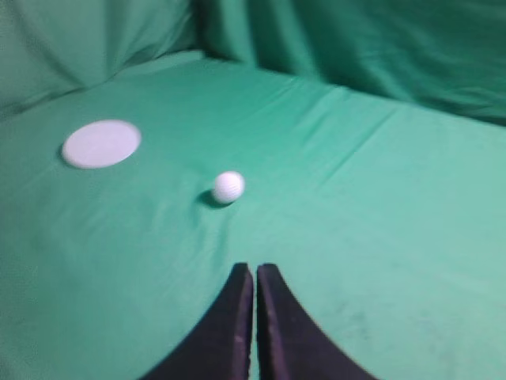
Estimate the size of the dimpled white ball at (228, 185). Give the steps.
Real span ≈ 4.2 cm
Opposite edges: (228, 171), (228, 203)
Span in pixels = 203 - 171 = 32 px
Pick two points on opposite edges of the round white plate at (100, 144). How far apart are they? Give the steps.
Real span ≈ 13.2 cm
Opposite edges: (63, 156), (139, 131)
Span in pixels = √((139 - 63)² + (156 - 131)²) = 80 px
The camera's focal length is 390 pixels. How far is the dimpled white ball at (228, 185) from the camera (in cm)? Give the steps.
Depth = focal length · real span / span in pixels = 390 · 4.2 / 32 = 51.2 cm
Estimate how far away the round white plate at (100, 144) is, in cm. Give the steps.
Depth = focal length · real span / span in pixels = 390 · 13.2 / 80 = 64.3 cm
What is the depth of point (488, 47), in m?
0.613
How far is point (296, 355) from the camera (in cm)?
7.0
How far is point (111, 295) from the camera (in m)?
0.417
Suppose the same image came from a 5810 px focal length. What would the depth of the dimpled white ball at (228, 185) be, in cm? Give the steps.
Depth = focal length · real span / span in pixels = 5810 · 4.2 / 32 = 762.6 cm
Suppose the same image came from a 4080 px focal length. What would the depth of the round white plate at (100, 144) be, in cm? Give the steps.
Depth = focal length · real span / span in pixels = 4080 · 13.2 / 80 = 673.2 cm
